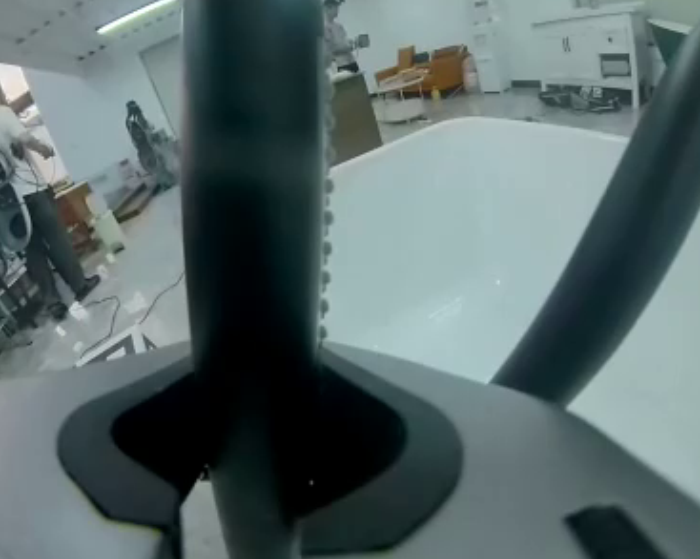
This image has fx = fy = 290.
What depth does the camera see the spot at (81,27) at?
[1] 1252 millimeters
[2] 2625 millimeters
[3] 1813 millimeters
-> 3
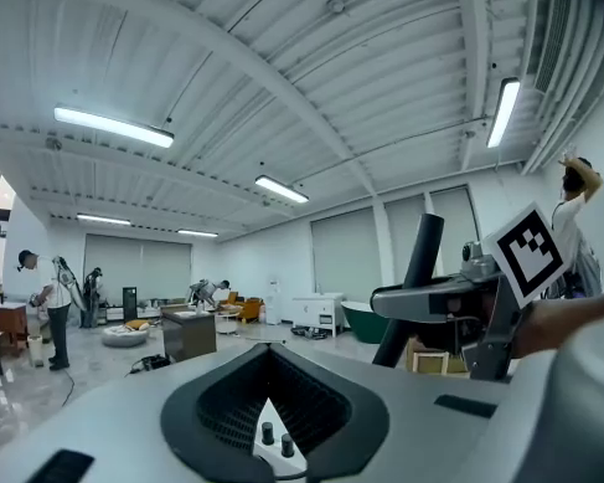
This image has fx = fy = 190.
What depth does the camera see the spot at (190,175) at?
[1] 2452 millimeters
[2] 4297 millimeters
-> 1
